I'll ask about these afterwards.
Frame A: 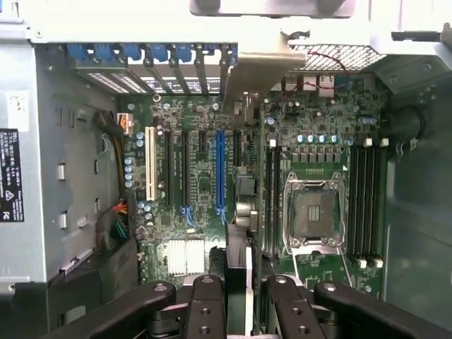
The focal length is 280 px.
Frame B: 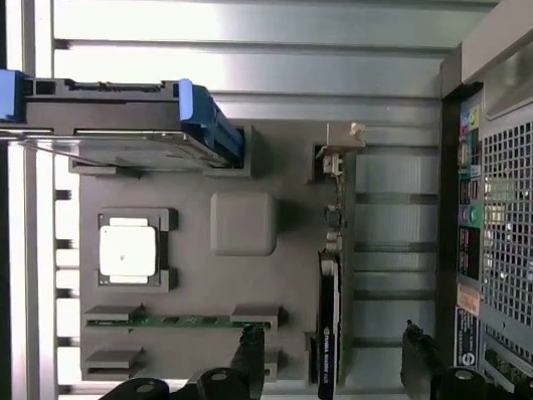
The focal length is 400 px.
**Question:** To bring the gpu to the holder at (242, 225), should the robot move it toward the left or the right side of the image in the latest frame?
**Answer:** left

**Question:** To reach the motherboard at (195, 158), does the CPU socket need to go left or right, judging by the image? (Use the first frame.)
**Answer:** left

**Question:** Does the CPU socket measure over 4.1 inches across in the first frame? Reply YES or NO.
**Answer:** NO

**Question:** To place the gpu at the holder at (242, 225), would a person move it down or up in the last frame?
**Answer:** up

